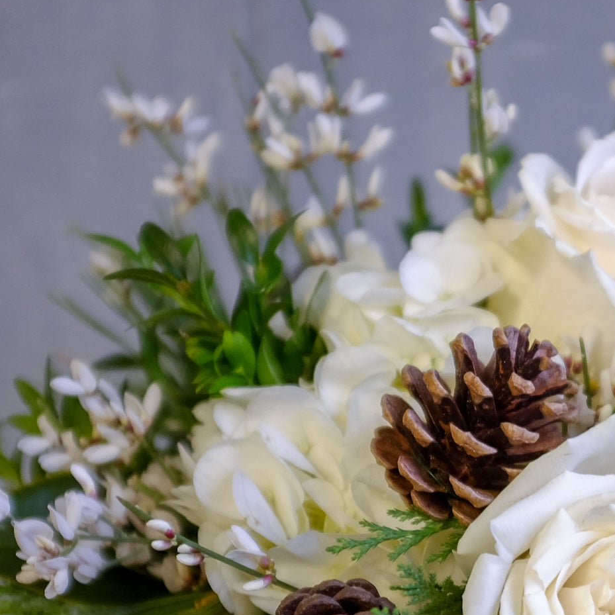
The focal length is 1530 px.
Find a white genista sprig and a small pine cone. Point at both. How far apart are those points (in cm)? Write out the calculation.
White genista sprig: pixel (314, 143), depth ≈ 50.7 cm
Small pine cone: pixel (474, 424), depth ≈ 39.4 cm
Offset across the image ≈ 11.4 cm
Depth offset = 50.7 - 39.4 = 11.3 cm
Total distance = √(offset across the image² + depth offset²) = √(11.4² + 11.3²) = 16.1 cm
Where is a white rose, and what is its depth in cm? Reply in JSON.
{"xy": [603, 613], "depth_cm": 39.2}
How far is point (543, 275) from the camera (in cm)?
44.8
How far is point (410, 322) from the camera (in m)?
0.439
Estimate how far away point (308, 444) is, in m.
0.438
